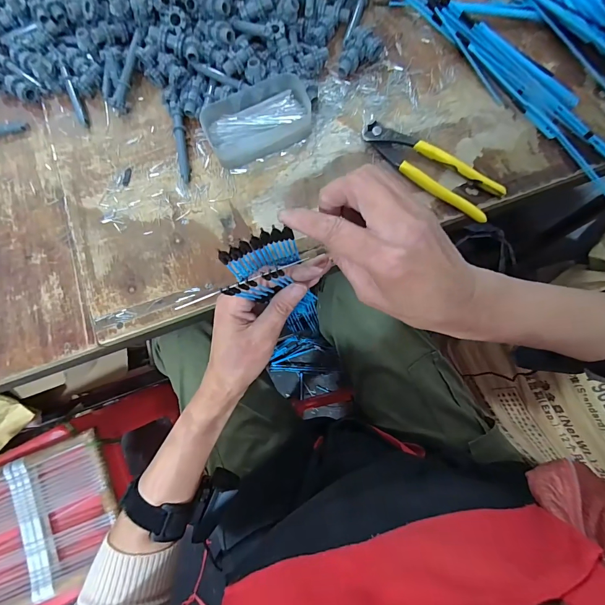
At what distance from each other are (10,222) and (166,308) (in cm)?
22.4

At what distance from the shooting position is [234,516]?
0.462 m

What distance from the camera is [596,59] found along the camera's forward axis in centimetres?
41.4

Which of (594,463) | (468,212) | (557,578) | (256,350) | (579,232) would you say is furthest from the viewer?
(579,232)

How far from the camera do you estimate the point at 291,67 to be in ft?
1.333

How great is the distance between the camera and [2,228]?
1.350 ft

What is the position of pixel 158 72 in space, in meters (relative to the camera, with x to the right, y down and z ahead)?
(-0.173, -0.277, 0.422)

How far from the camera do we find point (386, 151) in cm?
40.2

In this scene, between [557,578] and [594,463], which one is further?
[594,463]

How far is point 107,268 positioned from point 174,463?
8.90 inches

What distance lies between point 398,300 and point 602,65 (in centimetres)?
44.4

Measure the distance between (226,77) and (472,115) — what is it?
11.55 inches

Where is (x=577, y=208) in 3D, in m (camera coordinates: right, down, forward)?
(0.674, -0.230, 0.859)

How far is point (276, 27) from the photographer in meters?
0.400

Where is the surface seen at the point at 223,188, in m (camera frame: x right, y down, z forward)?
(-0.091, -0.132, 0.406)

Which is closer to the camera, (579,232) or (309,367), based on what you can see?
(579,232)

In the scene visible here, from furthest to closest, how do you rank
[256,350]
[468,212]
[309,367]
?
1. [309,367]
2. [468,212]
3. [256,350]

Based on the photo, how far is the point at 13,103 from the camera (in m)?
0.446

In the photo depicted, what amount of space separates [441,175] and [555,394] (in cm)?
62.5

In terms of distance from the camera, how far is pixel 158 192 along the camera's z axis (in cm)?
41.0

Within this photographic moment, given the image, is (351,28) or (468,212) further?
(351,28)

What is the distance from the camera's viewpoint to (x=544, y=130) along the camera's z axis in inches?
15.78

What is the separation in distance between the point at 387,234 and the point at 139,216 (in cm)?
31.0
